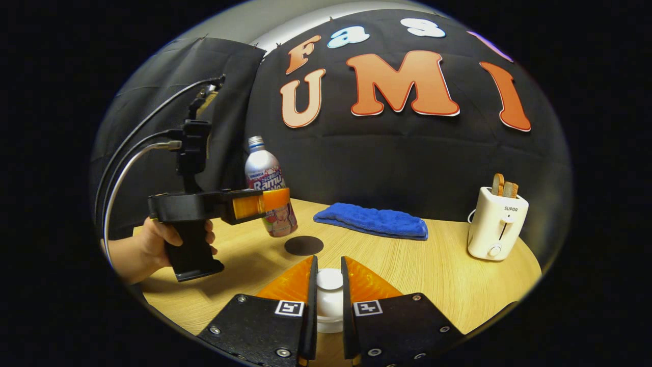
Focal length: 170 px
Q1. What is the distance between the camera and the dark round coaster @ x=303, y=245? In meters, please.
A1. 0.35 m

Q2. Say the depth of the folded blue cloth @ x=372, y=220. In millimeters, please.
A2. 429 mm

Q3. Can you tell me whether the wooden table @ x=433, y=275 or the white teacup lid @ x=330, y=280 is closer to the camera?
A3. The white teacup lid

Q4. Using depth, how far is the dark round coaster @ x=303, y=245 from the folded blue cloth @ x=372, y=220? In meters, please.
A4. 0.20 m

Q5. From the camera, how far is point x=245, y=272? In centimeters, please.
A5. 24 cm

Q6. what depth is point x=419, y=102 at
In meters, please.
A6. 0.35 m

